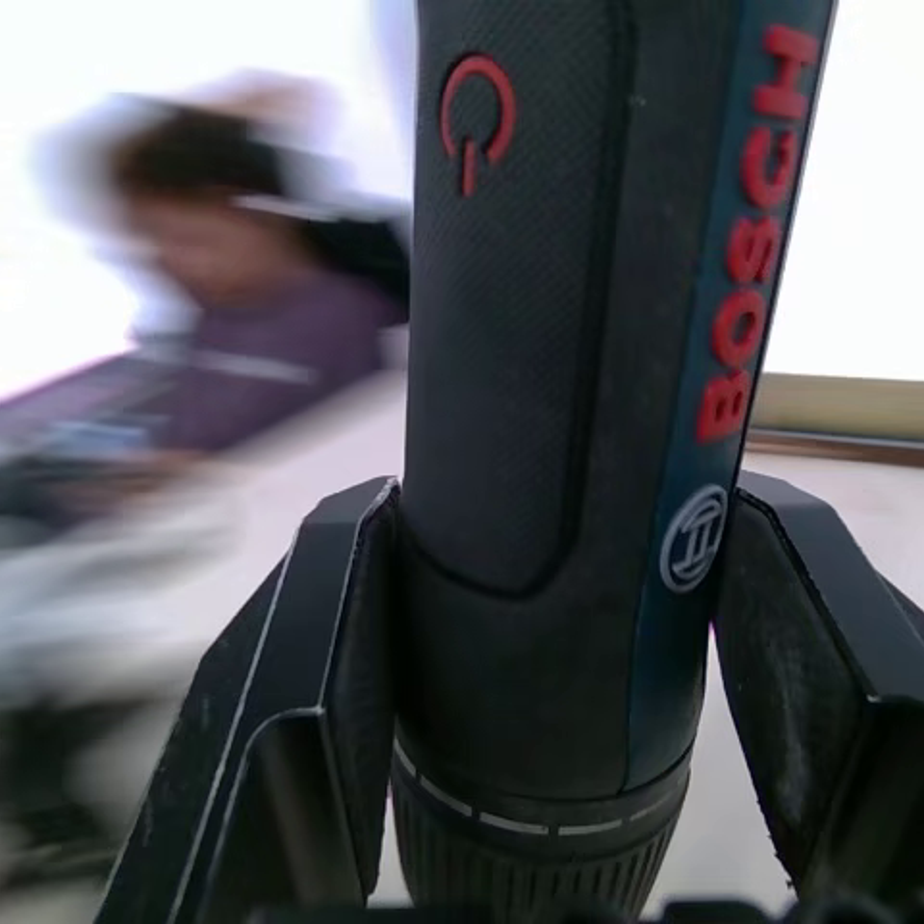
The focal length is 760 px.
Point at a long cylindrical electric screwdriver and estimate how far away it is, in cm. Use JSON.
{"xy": [611, 145], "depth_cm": 5.7}
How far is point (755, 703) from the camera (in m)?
0.075
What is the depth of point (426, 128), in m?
0.067
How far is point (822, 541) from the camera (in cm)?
7.2
